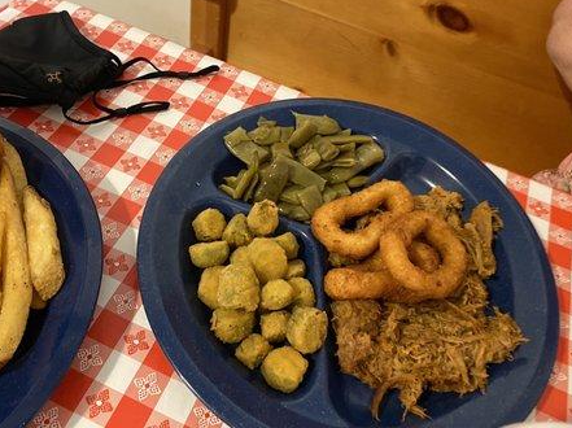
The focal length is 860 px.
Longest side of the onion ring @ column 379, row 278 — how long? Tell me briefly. 6.9 cm.
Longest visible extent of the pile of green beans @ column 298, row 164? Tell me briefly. It's 10.9 cm long.
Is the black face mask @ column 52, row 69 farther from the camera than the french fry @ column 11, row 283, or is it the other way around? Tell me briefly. The black face mask.
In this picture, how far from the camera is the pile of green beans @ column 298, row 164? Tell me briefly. Approximately 57.3 cm.
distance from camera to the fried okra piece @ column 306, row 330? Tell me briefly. It's about 49.0 cm away.
